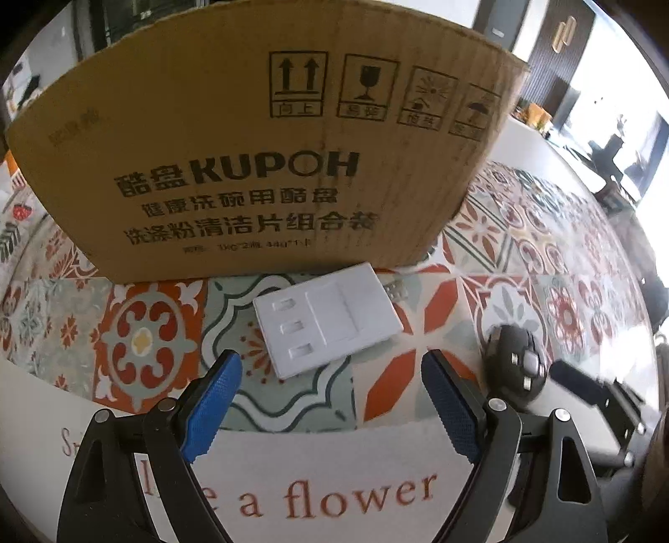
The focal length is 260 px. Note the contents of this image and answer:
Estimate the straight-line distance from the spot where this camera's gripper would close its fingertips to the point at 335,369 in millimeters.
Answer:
19

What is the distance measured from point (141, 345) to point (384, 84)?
0.628ft

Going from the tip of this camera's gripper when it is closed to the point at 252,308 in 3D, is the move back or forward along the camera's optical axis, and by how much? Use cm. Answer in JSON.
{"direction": "forward", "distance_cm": 2.5}

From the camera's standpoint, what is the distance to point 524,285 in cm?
18.7

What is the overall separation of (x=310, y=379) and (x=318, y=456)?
46 mm

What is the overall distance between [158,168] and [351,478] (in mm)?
176

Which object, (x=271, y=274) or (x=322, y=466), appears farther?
(x=271, y=274)

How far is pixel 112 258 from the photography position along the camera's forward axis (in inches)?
4.61

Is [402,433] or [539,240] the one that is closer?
[402,433]

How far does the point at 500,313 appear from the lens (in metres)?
0.17

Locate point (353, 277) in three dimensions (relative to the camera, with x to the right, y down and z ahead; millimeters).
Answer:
(13, -4, 153)

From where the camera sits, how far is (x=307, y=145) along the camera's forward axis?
0.267 feet

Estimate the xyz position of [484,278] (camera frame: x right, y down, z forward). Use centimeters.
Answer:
(12.6, -0.4, 18.5)

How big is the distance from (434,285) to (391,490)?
141mm

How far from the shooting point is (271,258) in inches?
5.68

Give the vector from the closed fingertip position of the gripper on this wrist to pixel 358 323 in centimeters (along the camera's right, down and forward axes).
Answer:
(1.5, -1.3, 1.0)

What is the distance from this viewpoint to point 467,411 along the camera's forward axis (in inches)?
2.70

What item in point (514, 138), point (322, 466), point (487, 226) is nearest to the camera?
point (322, 466)

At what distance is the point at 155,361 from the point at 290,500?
117 millimetres

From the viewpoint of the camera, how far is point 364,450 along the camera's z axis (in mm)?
122

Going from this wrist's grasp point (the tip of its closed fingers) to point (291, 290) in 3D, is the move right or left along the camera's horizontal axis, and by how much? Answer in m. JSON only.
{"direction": "left", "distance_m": 0.023}

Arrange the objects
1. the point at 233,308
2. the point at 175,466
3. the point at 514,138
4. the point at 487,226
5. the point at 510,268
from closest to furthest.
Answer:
the point at 175,466
the point at 233,308
the point at 510,268
the point at 487,226
the point at 514,138

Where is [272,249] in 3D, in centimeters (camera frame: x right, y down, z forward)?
(-3.2, -1.9, 13.7)

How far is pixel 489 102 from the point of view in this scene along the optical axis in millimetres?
63

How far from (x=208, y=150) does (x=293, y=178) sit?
3.5 centimetres

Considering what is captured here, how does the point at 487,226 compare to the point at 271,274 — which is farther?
the point at 487,226

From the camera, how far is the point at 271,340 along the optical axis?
0.13 metres
